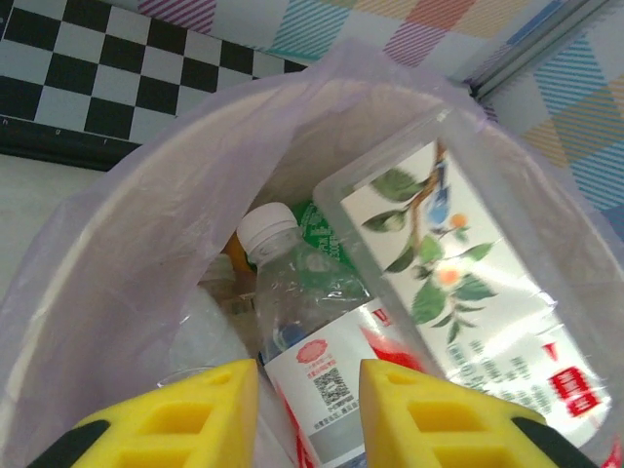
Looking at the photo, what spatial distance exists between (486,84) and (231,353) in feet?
2.415

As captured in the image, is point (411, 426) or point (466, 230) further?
point (466, 230)

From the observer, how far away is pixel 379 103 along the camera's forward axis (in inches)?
6.32

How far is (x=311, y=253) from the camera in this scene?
18.7 centimetres

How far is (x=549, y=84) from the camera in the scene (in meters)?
0.632

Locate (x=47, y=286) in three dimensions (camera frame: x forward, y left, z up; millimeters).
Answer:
(92, 63, -12)

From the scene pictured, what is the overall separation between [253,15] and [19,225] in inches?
14.37

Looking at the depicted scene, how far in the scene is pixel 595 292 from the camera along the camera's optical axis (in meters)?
0.205

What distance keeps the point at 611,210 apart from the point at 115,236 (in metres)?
0.682

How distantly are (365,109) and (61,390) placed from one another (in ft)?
0.470

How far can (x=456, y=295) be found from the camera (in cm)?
12.9

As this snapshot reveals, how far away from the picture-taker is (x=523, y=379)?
130mm

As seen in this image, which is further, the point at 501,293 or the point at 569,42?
the point at 569,42

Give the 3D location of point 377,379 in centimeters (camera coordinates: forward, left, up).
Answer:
(7.9, -1.5, -3.0)

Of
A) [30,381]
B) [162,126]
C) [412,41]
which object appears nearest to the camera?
[30,381]

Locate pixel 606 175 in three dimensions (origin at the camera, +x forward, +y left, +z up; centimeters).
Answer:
(56.6, -44.9, 9.0)

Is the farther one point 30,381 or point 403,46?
point 403,46

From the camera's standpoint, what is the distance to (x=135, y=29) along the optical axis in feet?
1.350

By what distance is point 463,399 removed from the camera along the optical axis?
7.2cm

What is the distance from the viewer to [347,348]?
15.4 cm

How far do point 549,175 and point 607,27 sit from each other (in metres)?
0.554

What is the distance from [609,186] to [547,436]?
659 mm

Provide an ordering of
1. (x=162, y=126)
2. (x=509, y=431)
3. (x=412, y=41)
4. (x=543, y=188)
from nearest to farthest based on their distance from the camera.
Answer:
(x=509, y=431) → (x=543, y=188) → (x=162, y=126) → (x=412, y=41)
